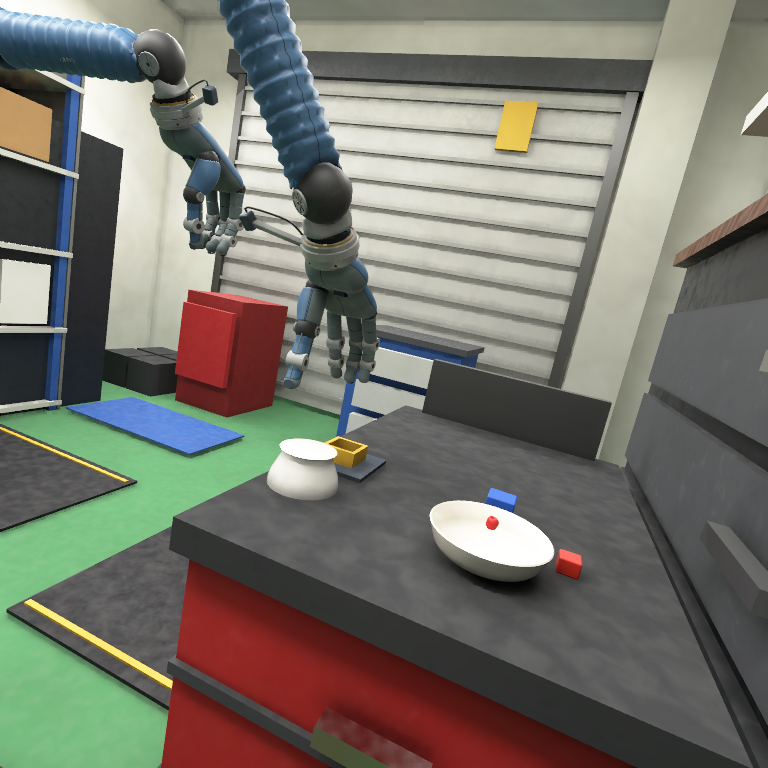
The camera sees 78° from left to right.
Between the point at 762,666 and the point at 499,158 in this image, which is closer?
the point at 762,666

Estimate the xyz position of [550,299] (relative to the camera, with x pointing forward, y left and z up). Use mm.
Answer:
(3673, -1307, 663)

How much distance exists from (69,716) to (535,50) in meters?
4.77

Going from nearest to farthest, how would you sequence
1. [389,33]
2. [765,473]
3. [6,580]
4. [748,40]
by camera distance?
[765,473]
[6,580]
[748,40]
[389,33]

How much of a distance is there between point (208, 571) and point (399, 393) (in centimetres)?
242.6

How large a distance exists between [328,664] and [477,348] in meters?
2.86

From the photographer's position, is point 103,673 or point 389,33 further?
point 389,33

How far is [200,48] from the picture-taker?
188.66 inches

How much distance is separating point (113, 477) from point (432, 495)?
2.19 m

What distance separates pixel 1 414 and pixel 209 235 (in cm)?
287.6

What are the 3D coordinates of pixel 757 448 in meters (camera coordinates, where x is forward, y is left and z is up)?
(0.733, -0.585, -0.101)

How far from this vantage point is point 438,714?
1.809 feet

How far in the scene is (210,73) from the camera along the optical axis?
4.78 metres

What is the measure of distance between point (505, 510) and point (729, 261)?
87.4 centimetres

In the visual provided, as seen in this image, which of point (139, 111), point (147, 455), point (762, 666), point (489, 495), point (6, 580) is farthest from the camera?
point (139, 111)

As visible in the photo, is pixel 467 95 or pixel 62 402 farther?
pixel 467 95

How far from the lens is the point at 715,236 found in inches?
44.65

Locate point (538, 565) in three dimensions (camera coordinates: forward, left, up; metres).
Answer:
(0.606, -0.200, -0.235)

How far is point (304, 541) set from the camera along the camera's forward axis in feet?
2.11

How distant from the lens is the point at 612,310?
131.19 inches

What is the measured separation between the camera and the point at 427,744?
0.56m

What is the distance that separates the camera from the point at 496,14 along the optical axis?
12.215ft

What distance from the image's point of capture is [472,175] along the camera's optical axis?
12.403ft
